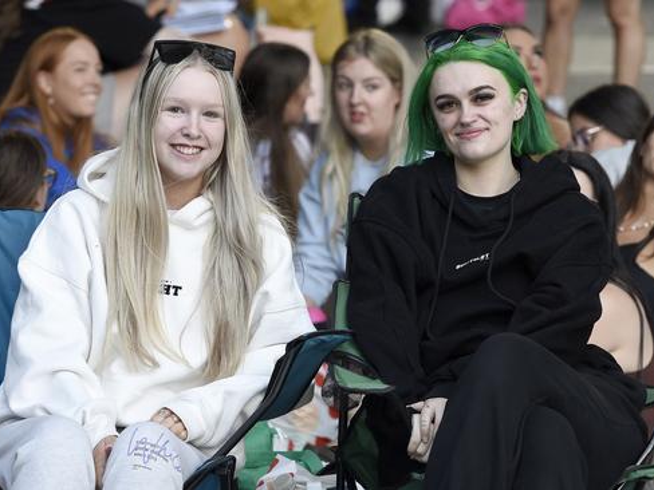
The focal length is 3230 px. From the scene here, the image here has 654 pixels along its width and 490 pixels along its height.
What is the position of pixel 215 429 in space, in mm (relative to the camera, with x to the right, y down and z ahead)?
(-279, 459, 8050)

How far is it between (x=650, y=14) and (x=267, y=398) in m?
16.1

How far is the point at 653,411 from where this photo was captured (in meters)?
9.25

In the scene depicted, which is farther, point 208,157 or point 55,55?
point 55,55

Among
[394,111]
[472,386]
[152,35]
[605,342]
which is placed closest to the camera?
[472,386]

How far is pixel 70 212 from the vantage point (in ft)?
27.7

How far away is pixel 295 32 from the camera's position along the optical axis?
16457 mm

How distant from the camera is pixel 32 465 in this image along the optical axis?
292 inches

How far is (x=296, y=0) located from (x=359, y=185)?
13.7 feet

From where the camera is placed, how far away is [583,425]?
7.88m

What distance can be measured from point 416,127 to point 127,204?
1.03m

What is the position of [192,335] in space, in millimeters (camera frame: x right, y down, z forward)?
(-352, 236, 8442)

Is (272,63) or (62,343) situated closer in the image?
(62,343)

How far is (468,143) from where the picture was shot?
8710 mm

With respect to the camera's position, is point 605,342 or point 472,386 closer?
point 472,386

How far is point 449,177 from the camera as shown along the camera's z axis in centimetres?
884

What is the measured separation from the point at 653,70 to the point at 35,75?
279 inches

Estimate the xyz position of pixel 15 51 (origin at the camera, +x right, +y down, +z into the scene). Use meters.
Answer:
(-1.41, -0.88, 14.67)

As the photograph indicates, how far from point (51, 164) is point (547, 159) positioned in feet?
13.2

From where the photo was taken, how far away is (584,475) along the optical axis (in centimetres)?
780

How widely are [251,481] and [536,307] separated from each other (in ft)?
3.65

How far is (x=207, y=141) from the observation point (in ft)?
28.1

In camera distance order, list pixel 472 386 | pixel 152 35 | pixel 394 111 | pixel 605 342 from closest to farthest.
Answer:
pixel 472 386 → pixel 605 342 → pixel 394 111 → pixel 152 35
